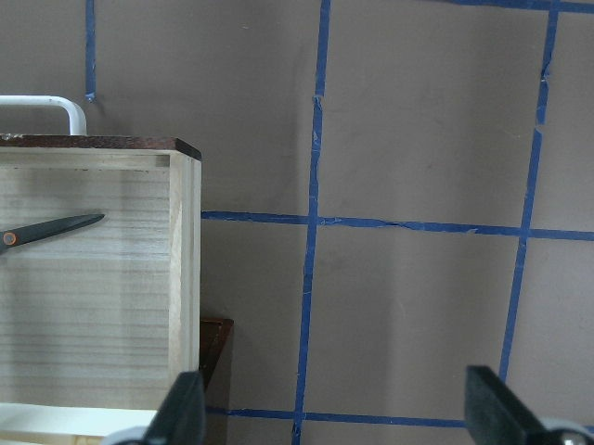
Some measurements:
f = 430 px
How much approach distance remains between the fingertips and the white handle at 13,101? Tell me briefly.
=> The white handle at 13,101: 7.2 inches.
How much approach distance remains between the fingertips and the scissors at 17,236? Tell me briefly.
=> The scissors at 17,236: 8.4 inches.
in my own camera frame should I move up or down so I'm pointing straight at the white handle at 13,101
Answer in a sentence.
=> Shift up, then it points at the white handle at 13,101.
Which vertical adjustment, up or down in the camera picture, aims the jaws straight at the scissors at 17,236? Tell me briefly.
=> Up from the camera's view.
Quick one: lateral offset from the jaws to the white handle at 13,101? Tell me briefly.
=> About 9.1 inches to the left, I think.
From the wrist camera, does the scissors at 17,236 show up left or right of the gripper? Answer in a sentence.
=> I'm going with left.
